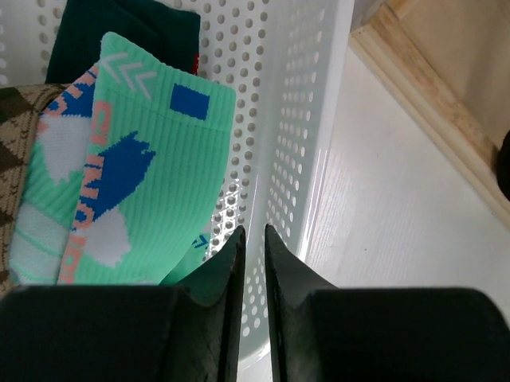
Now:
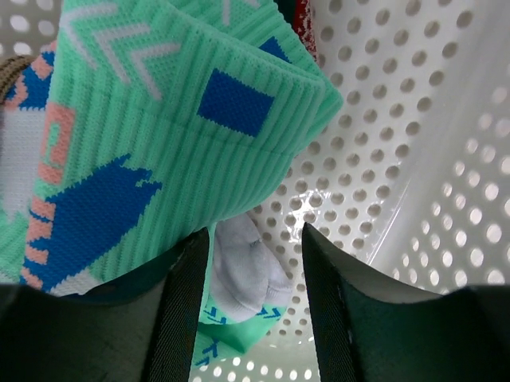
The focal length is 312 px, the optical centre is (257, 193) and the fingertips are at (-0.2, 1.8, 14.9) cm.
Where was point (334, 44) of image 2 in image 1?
[209, 64]
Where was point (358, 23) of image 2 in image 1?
[221, 51]
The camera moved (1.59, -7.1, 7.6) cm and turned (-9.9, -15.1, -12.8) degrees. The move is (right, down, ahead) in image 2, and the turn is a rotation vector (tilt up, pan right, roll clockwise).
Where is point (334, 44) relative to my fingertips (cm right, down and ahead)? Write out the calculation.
Same point in image 1: (209, 64)
Lens distortion: small
Without the rotation = (209, 64) rotated by (9.9, 15.1, 12.8) degrees = (330, -5)
Shift in y = -5 - 44 = -49 px
Pixels from centre = -5 - 193 = -198 px
Depth = (focal length × move down - pixels from centre × move ahead) / shift = (312 × (-7.1) - (-198) × 7.6) / (-49) = (-2215.2 - (-1504.8)) / (-49) = -710.4 / (-49) = 14.5 cm
Right of the camera = (x - centre x) × depth / focal length = (334 - 257) × 14.5 / 312 = 3.6 cm
Down from the camera = (y - centre y) × depth / focal length = (44 - 193) × 14.5 / 312 = -6.9 cm
From the fingertips = (right, down, depth) - fingertips = (3.6, -6.9, 14.5) - (-0.2, 1.8, 14.9) = (3.8, -8.7, -0.4) cm
Between the fingers? no
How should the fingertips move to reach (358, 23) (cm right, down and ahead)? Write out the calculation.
Same point in image 1: (221, 51)
Lens distortion: small
Without the rotation = (221, 51) rotated by (9.9, 15.1, 12.8) degrees = (347, -19)
Shift in y = -19 - 23 = -42 px
Pixels from centre = -19 - 193 = -212 px
Depth = (focal length × move down - pixels from centre × move ahead) / shift = (312 × (-7.1) - (-212) × 7.6) / (-42) = (-2215.2 - (-1611.2)) / (-42) = -604 / (-42) = 14.4 cm
Right of the camera = (x - centre x) × depth / focal length = (358 - 257) × 14.4 / 312 = 4.7 cm
Down from the camera = (y - centre y) × depth / focal length = (23 - 193) × 14.4 / 312 = -7.8 cm
From the fingertips = (right, down, depth) - fingertips = (4.7, -7.8, 14.4) - (-0.2, 1.8, 14.9) = (4.9, -9.6, -0.5) cm
Between the fingers? no
